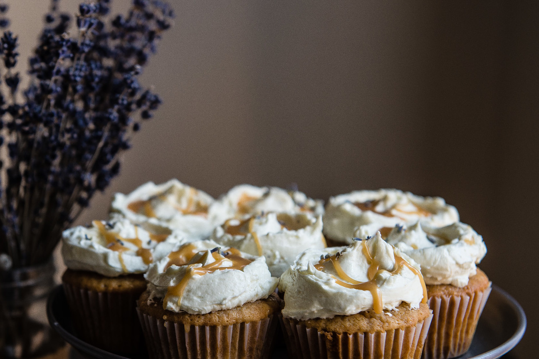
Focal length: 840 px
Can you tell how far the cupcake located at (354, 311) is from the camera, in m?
0.431 metres

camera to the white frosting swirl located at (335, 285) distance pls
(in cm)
42.9 centimetres

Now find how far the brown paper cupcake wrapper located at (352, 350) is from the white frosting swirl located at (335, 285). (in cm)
3.9 centimetres

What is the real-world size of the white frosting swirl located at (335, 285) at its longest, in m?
0.072 metres

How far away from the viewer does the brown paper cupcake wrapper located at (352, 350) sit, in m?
0.442 metres

